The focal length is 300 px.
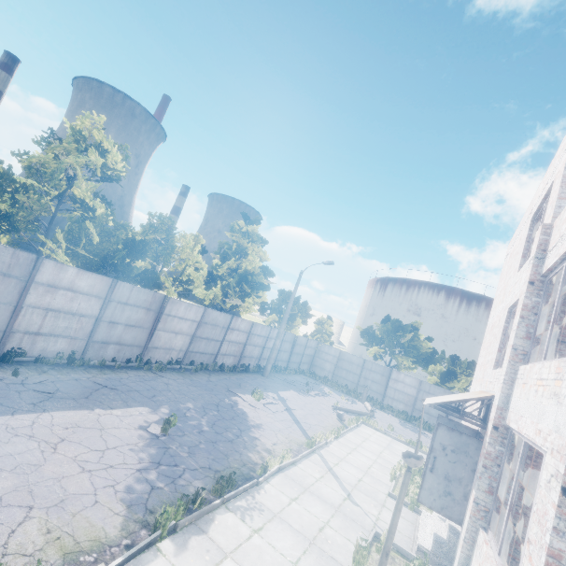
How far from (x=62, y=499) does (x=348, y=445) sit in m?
12.1

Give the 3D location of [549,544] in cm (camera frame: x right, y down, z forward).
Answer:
(257, 252, 290)

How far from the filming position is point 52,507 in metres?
5.43

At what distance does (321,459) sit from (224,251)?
50.2 feet

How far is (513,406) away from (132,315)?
48.0ft

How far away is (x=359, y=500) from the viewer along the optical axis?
9696 mm

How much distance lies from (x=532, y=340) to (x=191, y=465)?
29.9 feet

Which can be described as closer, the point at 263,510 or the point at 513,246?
the point at 263,510

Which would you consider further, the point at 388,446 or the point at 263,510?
the point at 388,446

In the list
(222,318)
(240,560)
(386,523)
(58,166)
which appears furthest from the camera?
(222,318)

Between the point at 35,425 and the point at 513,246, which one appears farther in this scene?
the point at 513,246

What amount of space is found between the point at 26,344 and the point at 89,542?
29.4 ft

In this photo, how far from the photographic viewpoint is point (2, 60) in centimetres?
6320

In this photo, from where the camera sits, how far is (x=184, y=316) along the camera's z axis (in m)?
17.0

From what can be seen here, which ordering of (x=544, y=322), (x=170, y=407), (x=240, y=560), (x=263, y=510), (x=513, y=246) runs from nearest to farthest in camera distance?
(x=240, y=560), (x=544, y=322), (x=263, y=510), (x=170, y=407), (x=513, y=246)

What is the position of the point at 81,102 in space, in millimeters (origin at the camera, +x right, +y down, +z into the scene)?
(-49422, -44280, 72895)

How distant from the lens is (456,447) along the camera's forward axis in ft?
26.6

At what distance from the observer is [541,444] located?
14.2ft

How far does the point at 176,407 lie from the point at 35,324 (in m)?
6.10

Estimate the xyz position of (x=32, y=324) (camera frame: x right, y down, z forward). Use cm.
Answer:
(-934, 155, 1112)

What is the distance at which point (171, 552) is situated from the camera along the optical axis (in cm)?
540

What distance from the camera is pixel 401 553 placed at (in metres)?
7.73

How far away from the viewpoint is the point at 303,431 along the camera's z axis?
46.9ft
